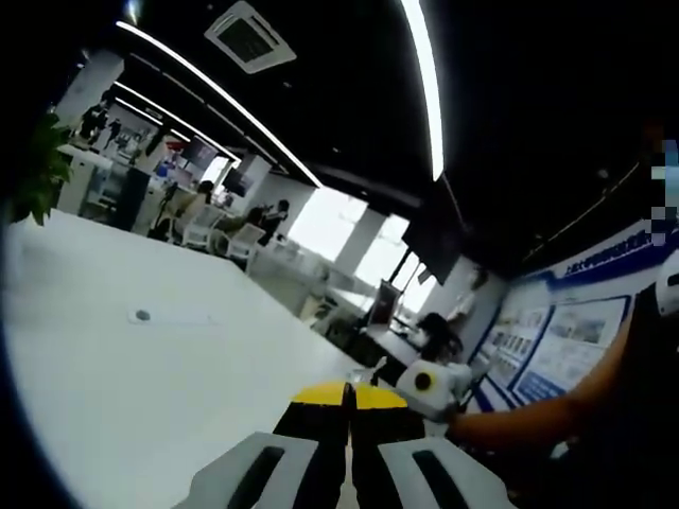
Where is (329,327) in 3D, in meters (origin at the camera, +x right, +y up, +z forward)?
(-0.219, -0.543, 2.253)

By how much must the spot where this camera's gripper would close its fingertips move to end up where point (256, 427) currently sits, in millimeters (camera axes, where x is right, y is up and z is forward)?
(-166, -223, 181)

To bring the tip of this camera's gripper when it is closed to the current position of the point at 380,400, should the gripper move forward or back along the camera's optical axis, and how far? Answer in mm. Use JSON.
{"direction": "back", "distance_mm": 34}

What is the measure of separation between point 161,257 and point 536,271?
4.004m

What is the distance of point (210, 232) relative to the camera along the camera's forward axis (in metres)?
2.419

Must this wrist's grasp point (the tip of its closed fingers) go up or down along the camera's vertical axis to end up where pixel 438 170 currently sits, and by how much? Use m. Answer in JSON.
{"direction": "up", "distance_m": 1.157}

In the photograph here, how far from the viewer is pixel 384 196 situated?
4092mm

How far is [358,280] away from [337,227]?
4.341 feet

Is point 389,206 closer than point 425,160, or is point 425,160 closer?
point 425,160

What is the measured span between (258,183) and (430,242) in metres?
5.725

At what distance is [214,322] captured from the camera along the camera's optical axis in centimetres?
53.5

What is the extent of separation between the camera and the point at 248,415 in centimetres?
32.5

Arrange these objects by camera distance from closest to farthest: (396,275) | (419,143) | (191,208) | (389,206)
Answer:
(396,275) → (191,208) → (419,143) → (389,206)

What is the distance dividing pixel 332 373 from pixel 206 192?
255.9 cm

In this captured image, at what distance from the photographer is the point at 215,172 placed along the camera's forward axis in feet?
15.852

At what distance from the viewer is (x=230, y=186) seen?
114.44 inches

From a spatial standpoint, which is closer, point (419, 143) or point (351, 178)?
point (419, 143)

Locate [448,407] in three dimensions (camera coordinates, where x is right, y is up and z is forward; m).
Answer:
(0.122, -0.168, 0.227)

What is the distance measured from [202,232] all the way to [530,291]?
4.443 meters

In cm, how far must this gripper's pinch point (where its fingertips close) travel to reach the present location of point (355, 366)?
74.9

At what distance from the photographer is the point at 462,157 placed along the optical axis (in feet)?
7.208

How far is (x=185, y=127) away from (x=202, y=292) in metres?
5.976

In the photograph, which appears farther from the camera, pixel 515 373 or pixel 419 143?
pixel 419 143

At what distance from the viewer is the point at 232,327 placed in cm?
57.9

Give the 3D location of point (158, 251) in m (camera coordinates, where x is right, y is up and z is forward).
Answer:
(-0.745, 0.086, 0.630)

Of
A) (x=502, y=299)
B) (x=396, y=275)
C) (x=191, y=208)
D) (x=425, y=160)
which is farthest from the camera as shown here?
(x=502, y=299)

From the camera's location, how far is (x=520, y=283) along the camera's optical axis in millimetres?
3024
